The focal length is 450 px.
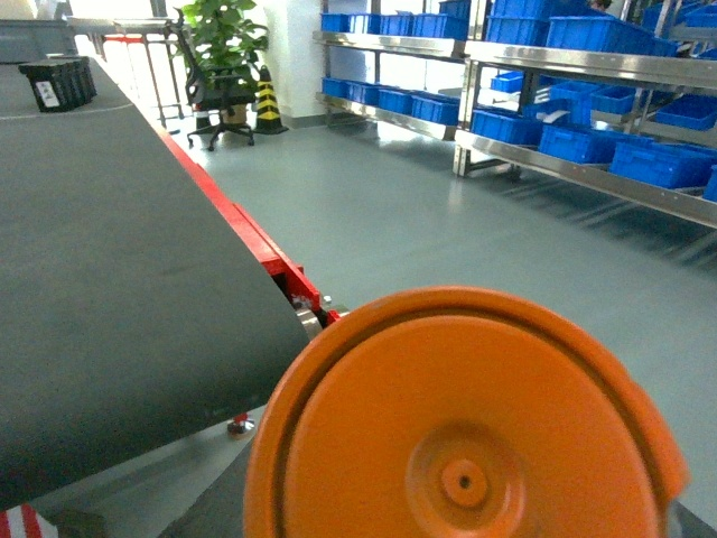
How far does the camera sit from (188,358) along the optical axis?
44.3cm

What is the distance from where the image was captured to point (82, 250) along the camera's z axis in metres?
0.618

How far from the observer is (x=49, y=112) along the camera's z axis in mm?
1380

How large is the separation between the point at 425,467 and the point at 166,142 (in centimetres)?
119.4

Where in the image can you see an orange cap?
(465, 420)

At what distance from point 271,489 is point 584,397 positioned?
2.04 inches

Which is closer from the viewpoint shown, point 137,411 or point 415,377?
point 415,377

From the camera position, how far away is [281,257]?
601mm

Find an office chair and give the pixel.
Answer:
[214, 94]

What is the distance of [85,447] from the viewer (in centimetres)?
38.6

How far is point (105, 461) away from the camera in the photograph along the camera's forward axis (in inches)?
15.76

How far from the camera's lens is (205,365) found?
44.1cm

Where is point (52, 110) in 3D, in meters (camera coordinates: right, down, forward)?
(-0.971, -0.522, 1.379)

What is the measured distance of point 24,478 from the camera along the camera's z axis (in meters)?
0.368

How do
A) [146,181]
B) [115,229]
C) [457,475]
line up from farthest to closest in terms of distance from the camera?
[146,181] → [115,229] → [457,475]

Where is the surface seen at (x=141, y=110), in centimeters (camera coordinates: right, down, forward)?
(-71.4, -53.6, 141.8)

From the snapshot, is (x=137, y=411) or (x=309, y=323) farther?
(x=309, y=323)

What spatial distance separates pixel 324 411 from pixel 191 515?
2.6 cm

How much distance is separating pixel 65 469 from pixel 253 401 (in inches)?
6.61
